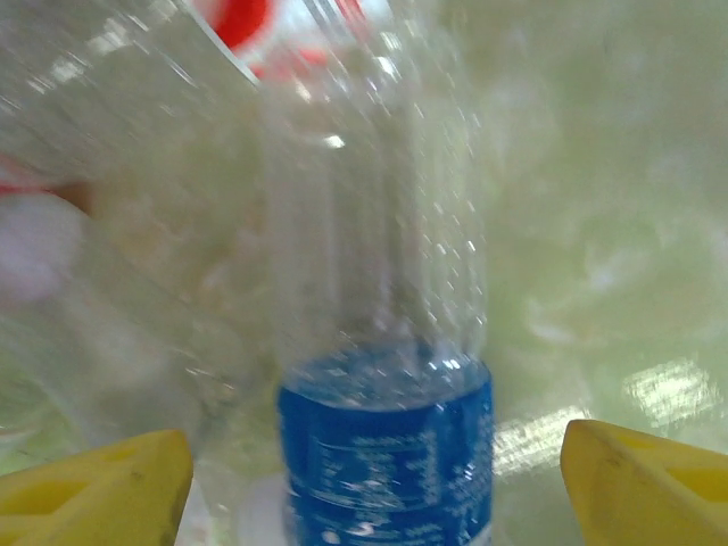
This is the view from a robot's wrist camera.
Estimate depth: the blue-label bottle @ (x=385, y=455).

Estimated at 11.1 cm.

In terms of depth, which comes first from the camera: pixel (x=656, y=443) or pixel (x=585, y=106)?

That's pixel (x=656, y=443).

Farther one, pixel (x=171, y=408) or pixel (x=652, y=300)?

Pixel (x=171, y=408) is more distant.

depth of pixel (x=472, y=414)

Estimated at 11.9 cm.

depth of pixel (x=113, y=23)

The depth is 12.7 cm.

